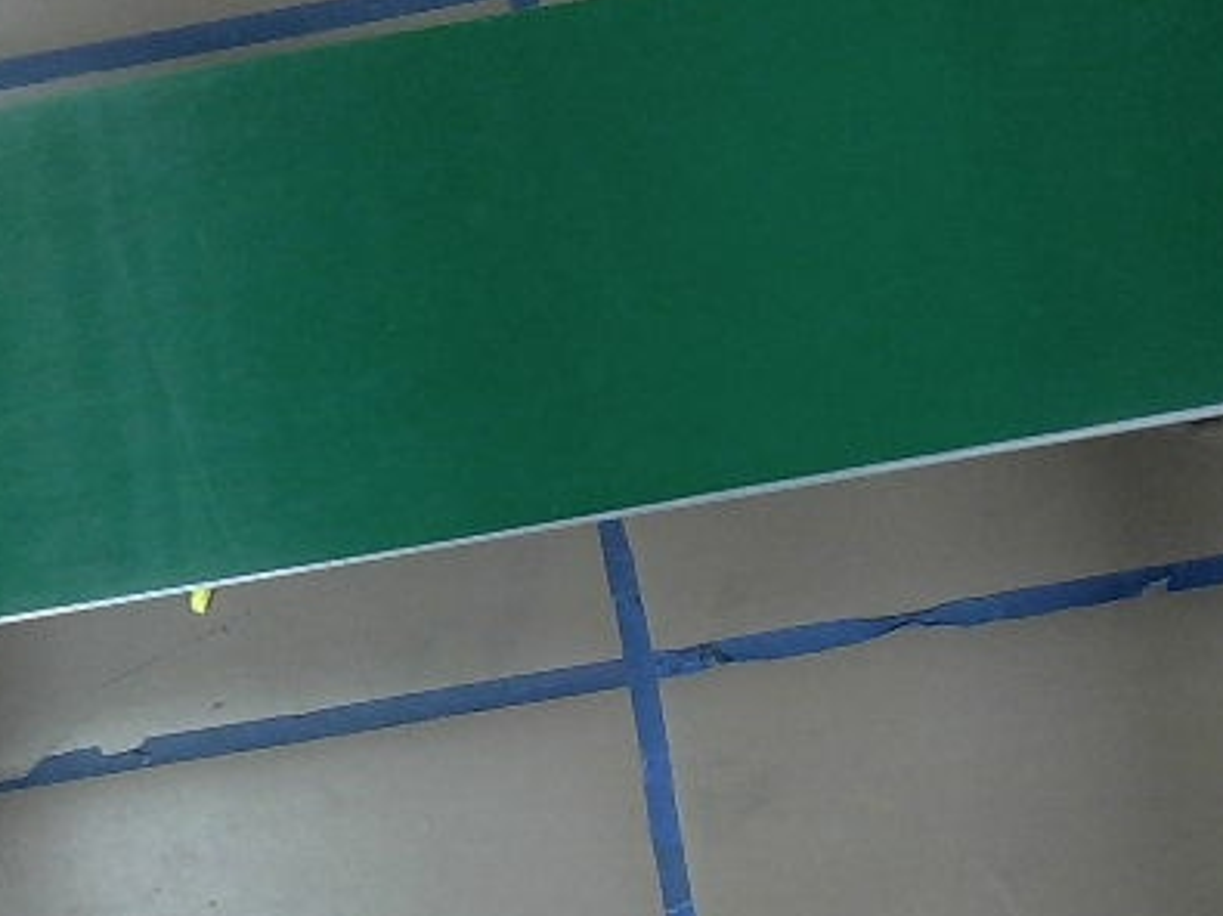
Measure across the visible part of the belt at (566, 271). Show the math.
Actual size ≈ 14.6 cm
Opposite edges: (523, 16), (607, 510)
Apparent size = √((607 − 523)² + (510 − 16)²) = 501 px
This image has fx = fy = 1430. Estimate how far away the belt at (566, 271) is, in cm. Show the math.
Depth = focal length × actual size / apparent size = 1430 × 14.6 / 501 = 41.7 cm
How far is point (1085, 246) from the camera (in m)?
0.415
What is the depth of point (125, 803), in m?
0.504
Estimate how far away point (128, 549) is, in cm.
42.2
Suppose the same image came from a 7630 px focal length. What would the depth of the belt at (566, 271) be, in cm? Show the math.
Depth = focal length × actual size / apparent size = 7630 × 14.6 / 501 = 222.4 cm
